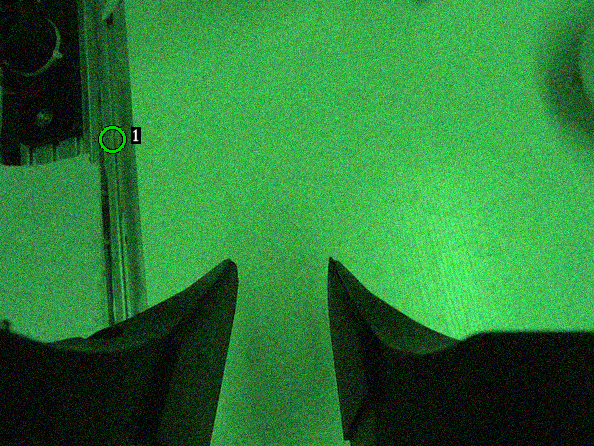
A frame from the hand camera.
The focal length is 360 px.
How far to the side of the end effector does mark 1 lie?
18.6 cm left

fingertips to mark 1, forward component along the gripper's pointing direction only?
22.4 cm

